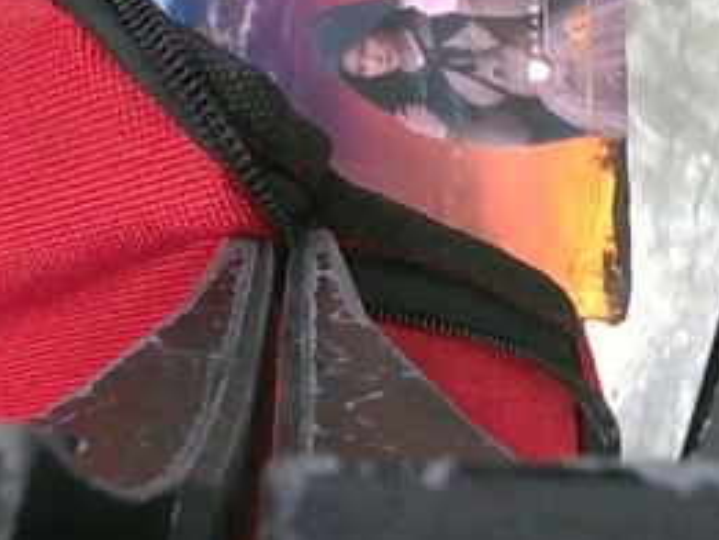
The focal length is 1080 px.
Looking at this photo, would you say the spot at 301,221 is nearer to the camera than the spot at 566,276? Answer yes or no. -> yes
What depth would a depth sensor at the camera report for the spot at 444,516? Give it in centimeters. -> approximately 3.4 cm
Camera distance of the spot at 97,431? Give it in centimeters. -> approximately 8.1 cm
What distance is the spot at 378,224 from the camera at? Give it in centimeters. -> approximately 17.0 cm
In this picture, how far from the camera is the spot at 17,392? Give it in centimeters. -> approximately 15.9 cm
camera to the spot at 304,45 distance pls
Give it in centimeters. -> approximately 27.5 cm
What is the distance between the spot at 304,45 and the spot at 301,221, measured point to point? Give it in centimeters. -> approximately 12.6 cm
